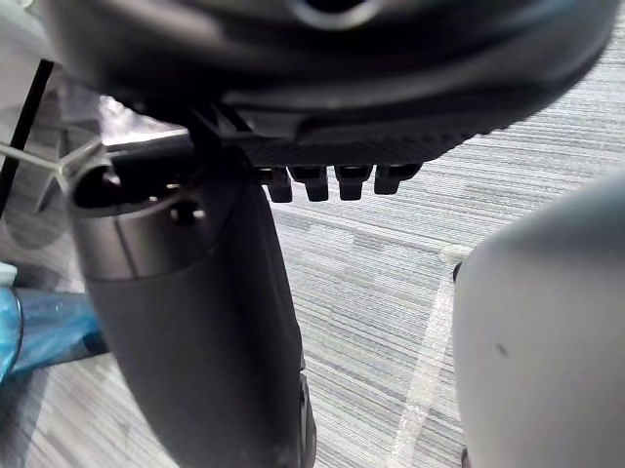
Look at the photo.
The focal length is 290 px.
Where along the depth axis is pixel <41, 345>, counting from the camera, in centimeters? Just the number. 67.7
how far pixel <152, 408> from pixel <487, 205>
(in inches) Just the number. 22.8
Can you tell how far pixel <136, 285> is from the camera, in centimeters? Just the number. 4.9
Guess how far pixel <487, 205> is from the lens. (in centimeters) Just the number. 52.4
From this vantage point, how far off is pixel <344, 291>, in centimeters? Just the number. 60.4
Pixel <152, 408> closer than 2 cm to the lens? no
